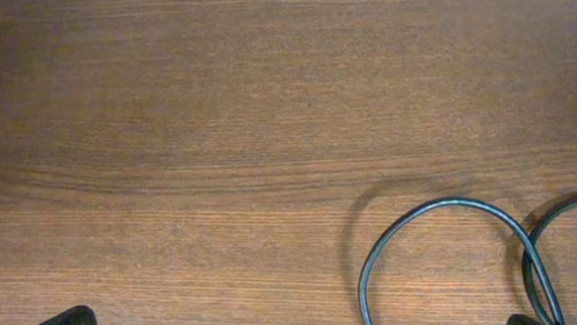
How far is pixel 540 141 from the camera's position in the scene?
294mm

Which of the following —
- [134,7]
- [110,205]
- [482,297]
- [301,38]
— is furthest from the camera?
[134,7]

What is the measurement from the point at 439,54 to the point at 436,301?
18.7 cm

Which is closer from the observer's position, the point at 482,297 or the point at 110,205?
the point at 482,297

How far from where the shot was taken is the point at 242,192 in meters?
0.314

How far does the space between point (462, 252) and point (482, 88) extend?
12.6 cm

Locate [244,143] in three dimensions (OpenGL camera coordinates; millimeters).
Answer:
(-33, 14, -326)

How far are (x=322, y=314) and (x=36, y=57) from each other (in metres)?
0.327

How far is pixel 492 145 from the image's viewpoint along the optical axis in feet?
0.979

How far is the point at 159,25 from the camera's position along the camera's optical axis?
373mm

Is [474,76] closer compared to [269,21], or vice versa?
[474,76]

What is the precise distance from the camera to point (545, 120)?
0.299m

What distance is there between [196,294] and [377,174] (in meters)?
0.155

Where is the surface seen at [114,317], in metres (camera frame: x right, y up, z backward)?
(-0.124, -0.111, -0.298)

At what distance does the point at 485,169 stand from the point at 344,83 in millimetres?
124

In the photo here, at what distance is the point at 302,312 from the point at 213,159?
13.2 cm

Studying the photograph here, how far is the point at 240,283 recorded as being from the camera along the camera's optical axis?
0.961 feet

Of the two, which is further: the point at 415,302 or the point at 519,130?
the point at 519,130

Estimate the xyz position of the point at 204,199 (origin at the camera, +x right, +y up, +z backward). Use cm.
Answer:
(-6.2, -2.8, -31.6)

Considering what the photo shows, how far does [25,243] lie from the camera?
325 millimetres

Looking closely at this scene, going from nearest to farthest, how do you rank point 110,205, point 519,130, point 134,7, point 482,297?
point 482,297, point 519,130, point 110,205, point 134,7

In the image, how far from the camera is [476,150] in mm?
299

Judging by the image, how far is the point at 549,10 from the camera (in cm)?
32.6
